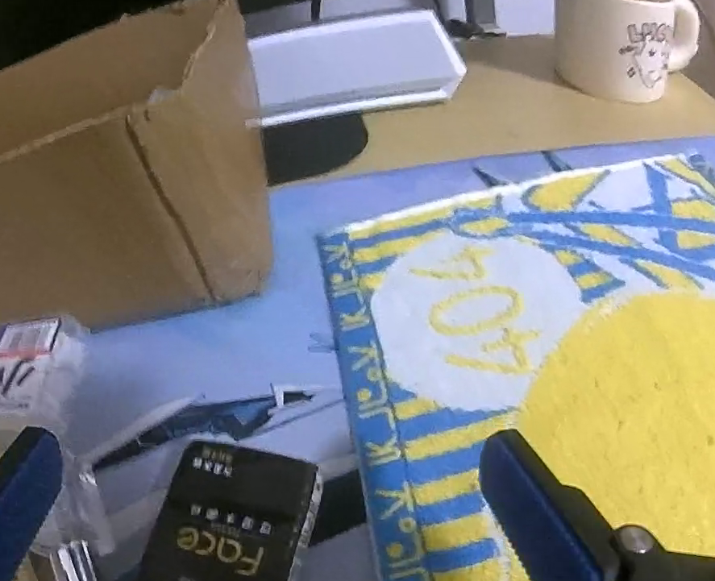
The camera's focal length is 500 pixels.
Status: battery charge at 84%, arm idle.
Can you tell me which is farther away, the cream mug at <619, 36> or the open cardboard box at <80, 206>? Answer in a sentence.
I'd go with the cream mug.
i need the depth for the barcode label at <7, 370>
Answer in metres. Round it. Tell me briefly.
Close to 0.17 meters.
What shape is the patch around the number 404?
It is a rounded, roughly circular white patch.
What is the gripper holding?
Nothing that can be seen
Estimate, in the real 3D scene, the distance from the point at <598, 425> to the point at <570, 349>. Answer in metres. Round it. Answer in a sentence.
I get 0.03 meters.
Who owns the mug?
I can't tell who owns the mug from the photo.
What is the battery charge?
The battery charge is 84%.
